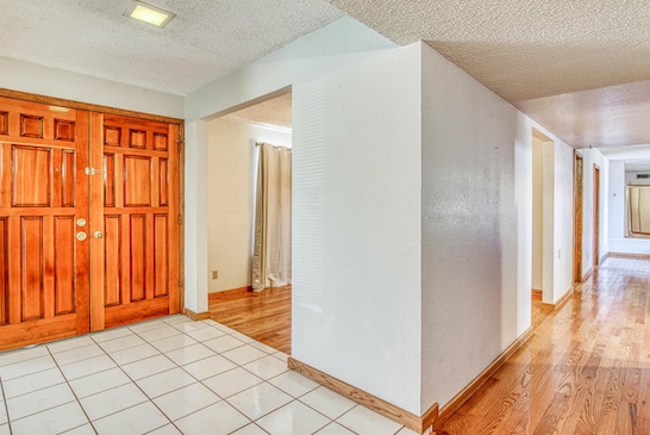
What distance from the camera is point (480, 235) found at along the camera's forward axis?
2444 millimetres

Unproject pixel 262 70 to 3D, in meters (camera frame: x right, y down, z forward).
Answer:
(-0.50, -1.17, 2.82)

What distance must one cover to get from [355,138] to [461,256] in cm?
99

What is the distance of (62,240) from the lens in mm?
3158

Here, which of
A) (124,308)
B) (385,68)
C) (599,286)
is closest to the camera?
(385,68)

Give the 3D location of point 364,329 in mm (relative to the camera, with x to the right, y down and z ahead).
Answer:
(238, 664, 2096)

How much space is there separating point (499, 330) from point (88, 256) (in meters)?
3.63

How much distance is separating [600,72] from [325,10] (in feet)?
5.63

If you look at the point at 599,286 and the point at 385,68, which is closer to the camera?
the point at 385,68

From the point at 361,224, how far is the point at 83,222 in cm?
269

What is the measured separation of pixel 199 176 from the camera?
377cm

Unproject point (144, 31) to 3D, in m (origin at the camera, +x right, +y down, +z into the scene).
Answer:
(-1.24, -1.28, 2.43)

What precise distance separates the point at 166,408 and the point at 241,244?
2.99 meters

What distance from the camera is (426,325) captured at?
190 cm

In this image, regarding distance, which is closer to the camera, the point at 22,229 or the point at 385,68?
the point at 385,68

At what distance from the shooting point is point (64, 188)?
3.16m

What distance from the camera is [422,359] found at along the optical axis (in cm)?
186

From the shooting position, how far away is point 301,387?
233 cm

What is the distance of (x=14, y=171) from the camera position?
2.93 metres

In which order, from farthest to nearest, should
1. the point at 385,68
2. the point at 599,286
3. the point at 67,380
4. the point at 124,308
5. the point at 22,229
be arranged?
the point at 599,286
the point at 124,308
the point at 22,229
the point at 67,380
the point at 385,68

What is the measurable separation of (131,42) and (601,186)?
874 centimetres

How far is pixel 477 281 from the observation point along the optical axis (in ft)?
7.95

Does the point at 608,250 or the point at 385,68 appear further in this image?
the point at 608,250
